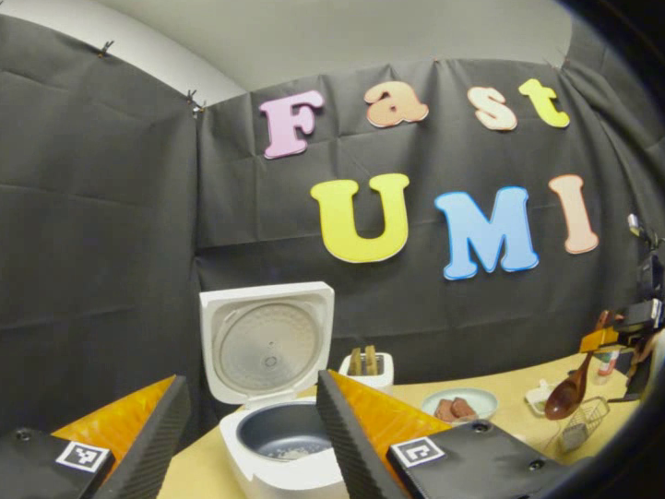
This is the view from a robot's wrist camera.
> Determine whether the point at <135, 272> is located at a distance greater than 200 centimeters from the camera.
no
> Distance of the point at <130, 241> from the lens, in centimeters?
83.6
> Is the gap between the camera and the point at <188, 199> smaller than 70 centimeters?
no
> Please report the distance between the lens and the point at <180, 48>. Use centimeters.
191.3
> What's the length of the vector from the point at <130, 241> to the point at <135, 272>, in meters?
0.129
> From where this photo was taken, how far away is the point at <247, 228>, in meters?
1.144
